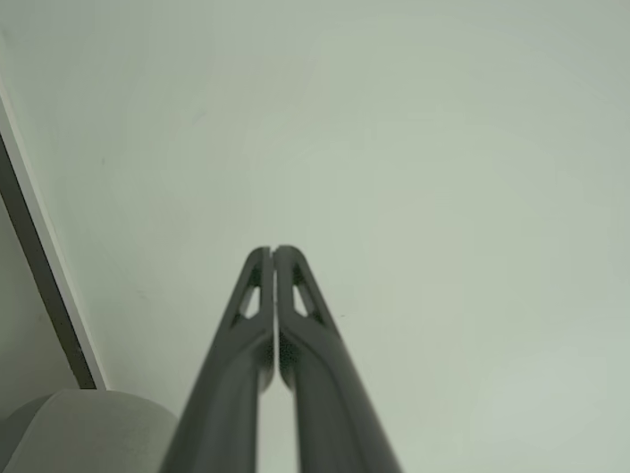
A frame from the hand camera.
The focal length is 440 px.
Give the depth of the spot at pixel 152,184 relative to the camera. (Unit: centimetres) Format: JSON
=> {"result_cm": 69.7}
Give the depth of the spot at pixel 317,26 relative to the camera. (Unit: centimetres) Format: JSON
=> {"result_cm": 59.3}
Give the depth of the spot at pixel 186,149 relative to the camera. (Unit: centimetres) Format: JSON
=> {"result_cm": 67.2}
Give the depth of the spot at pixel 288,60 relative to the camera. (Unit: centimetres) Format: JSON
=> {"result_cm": 61.2}
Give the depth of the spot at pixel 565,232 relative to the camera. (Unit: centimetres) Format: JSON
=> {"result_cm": 78.6}
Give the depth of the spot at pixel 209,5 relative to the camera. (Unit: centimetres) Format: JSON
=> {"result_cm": 56.8}
